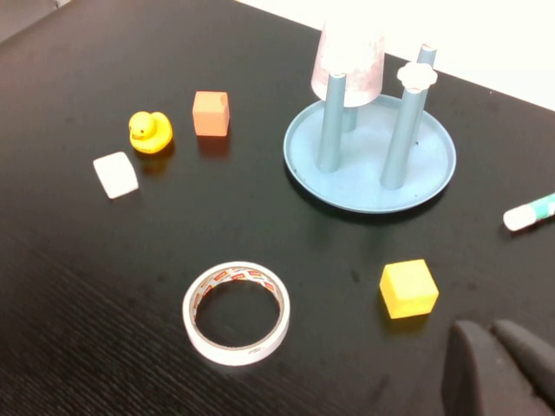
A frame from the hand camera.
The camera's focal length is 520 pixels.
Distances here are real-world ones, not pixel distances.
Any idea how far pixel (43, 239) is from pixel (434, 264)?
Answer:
38.0 cm
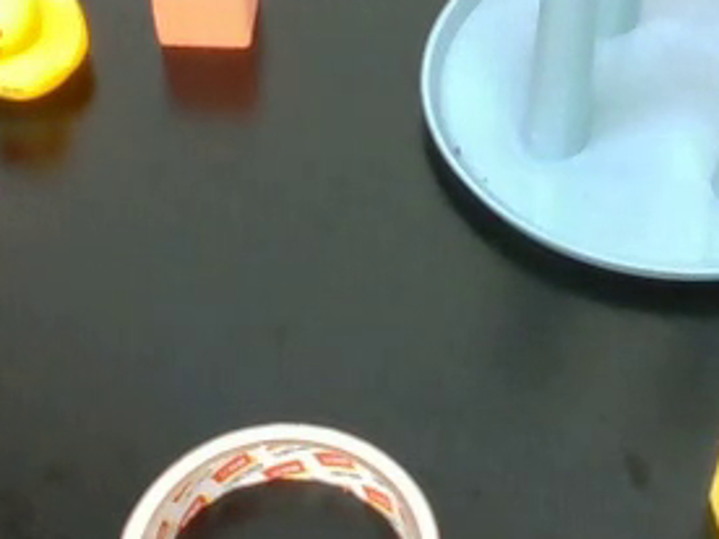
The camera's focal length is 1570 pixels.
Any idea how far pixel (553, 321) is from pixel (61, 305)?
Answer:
16.7 cm
